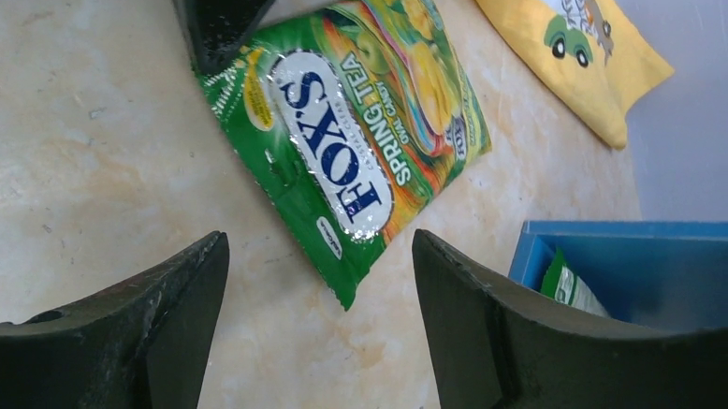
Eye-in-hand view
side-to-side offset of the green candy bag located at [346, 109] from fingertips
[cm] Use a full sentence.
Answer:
The arm's lateral step to align the jaws with the green candy bag located at [346, 109] is 1.1 centimeters right.
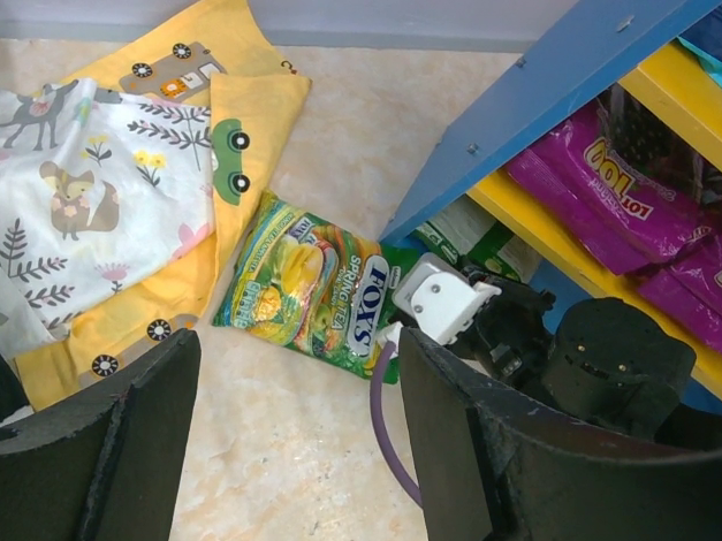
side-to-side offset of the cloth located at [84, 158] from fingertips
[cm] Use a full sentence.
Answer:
The arm's lateral step to align the jaws with the cloth located at [84, 158] is 17.6 centimeters left.
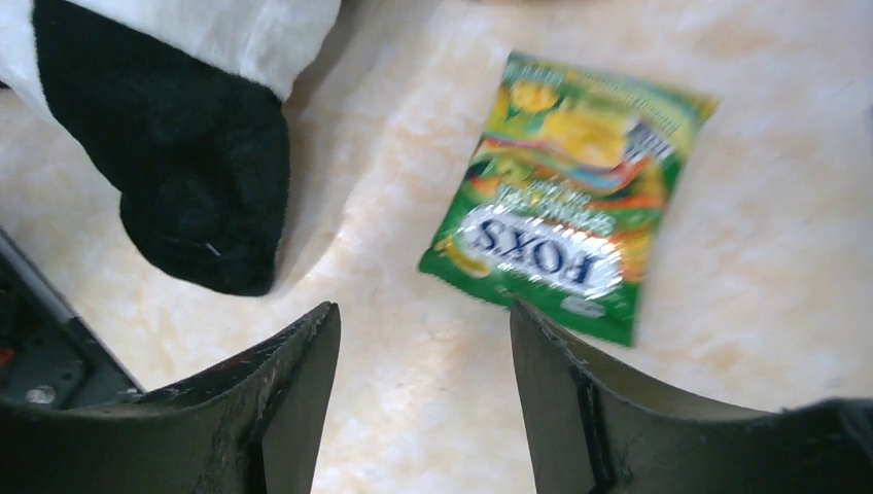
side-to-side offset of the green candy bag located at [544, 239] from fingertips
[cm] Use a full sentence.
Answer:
The arm's lateral step to align the jaws with the green candy bag located at [544, 239] is 7.0 centimeters right.
